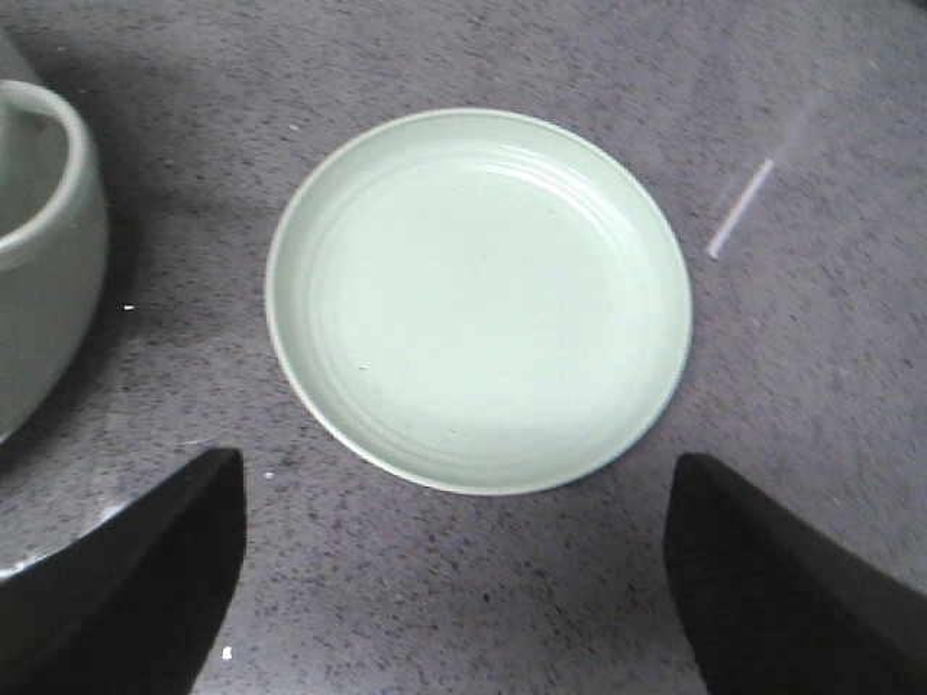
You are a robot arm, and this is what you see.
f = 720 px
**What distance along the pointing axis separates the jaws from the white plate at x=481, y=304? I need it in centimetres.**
Around 23.2 cm.

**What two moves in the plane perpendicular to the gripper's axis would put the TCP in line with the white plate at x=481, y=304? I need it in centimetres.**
Right by 1.1 cm, down by 4.6 cm.

